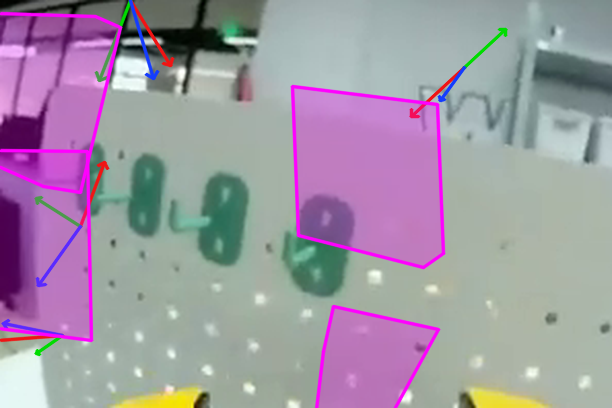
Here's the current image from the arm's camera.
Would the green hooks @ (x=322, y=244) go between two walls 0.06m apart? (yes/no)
yes
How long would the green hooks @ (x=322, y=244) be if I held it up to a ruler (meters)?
0.045
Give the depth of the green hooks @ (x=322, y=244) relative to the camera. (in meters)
0.190
